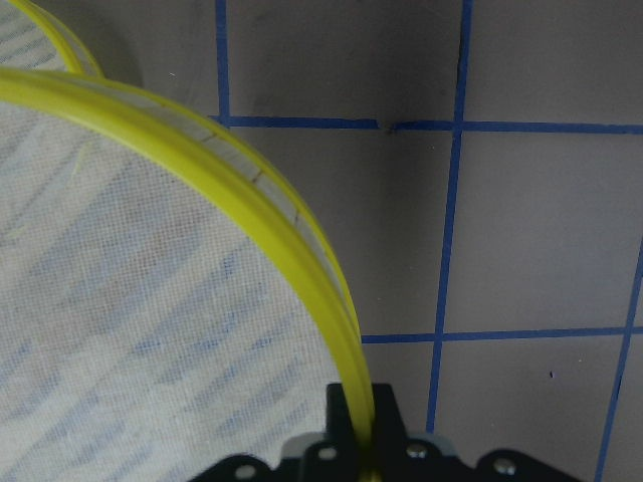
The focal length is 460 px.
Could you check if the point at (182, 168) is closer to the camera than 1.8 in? No.
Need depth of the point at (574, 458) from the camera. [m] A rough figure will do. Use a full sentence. The z-distance from the camera to the point at (574, 458) is 0.60 m.
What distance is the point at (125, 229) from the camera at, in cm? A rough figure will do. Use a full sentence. Along the camera's viewing axis, the point at (125, 229) is 14 cm out.
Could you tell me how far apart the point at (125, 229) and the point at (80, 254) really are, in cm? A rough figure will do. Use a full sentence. Between the point at (125, 229) and the point at (80, 254), the distance is 2 cm.
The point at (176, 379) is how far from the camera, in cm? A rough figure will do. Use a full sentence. Along the camera's viewing axis, the point at (176, 379) is 16 cm out.
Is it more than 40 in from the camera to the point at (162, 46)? No.
